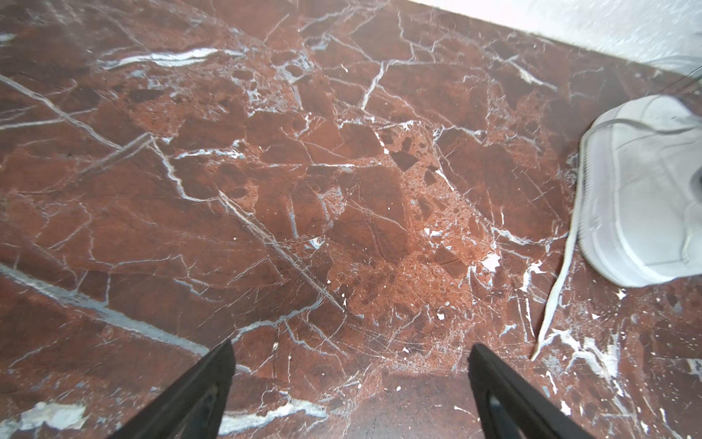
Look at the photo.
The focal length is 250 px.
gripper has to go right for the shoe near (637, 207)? Yes
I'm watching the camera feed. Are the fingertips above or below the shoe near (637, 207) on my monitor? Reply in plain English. In the photo, the fingertips are below the shoe near (637, 207).
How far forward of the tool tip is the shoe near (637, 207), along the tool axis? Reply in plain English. Roughly 153 millimeters.
